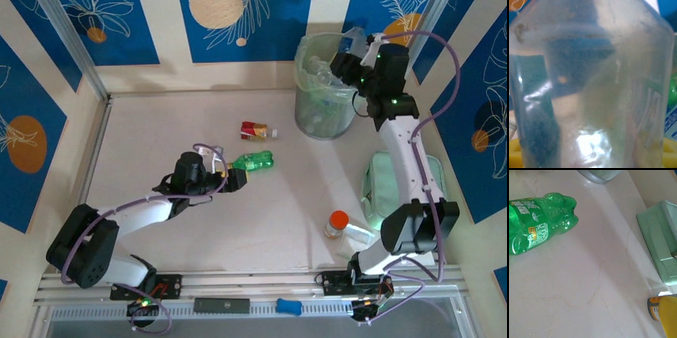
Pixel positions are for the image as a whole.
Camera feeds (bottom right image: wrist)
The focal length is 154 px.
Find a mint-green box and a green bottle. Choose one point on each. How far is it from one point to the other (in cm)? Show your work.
Mint-green box: at (672, 240), depth ≈ 41.3 cm
Green bottle: at (524, 229), depth ≈ 15.7 cm
Offset in the image plane ≈ 31.1 cm
Depth offset = 41.3 - 15.7 = 25.6 cm
Distance = √(offset in the image plane² + depth offset²) = √(31.1² + 25.6²) = 40.3 cm
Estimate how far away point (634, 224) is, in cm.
46.9
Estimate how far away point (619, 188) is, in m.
0.500
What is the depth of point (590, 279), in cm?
26.8
